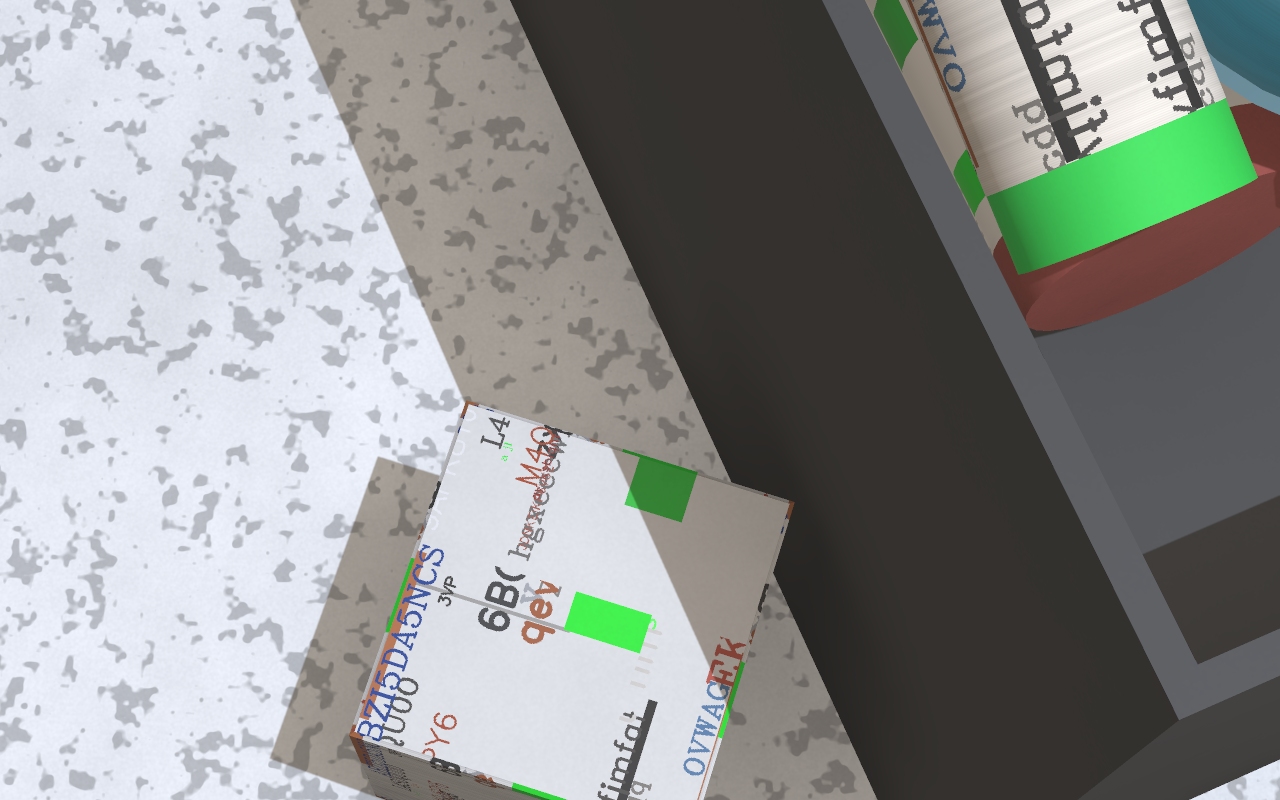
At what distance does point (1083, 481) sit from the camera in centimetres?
32.4

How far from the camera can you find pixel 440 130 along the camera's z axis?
572 millimetres

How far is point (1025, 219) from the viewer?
456 millimetres

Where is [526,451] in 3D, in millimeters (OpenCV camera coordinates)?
(-20, 9, 475)

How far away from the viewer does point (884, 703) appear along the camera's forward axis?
0.49 metres

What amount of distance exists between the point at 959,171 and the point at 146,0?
184 millimetres

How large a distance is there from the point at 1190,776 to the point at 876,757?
81mm

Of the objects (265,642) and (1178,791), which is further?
(265,642)

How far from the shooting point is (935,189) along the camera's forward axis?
0.33m

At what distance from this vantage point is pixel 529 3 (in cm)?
55.9

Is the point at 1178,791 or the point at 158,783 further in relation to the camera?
the point at 158,783

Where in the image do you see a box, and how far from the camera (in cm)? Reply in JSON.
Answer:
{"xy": [566, 623], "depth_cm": 46.6}

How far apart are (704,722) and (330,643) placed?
4.21 inches

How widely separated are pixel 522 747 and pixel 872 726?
0.08 metres

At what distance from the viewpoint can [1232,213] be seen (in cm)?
52.2

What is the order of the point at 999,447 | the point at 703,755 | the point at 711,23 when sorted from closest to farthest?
the point at 999,447, the point at 711,23, the point at 703,755

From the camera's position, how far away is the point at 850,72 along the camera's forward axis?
34.2 centimetres

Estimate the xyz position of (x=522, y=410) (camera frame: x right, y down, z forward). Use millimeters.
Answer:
(-25, 2, 554)
